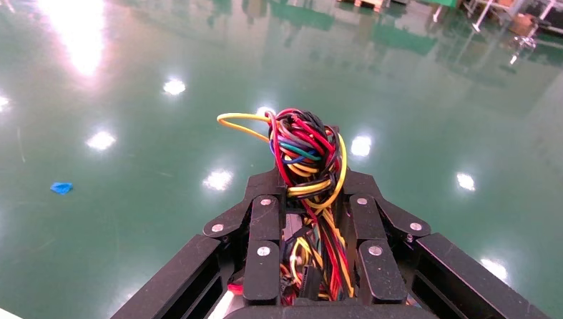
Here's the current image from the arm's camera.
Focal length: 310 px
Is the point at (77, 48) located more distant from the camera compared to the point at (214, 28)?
No.

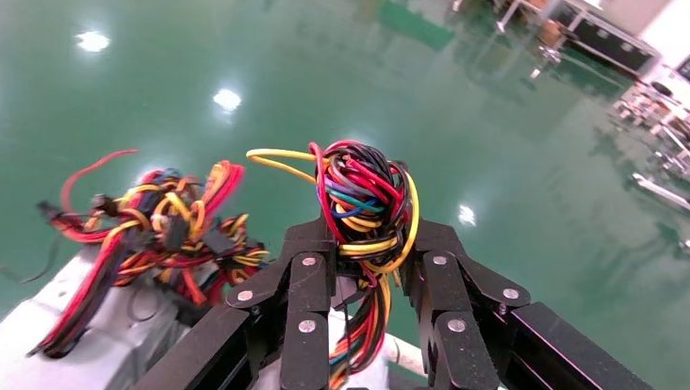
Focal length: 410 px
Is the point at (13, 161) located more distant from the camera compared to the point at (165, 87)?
No.

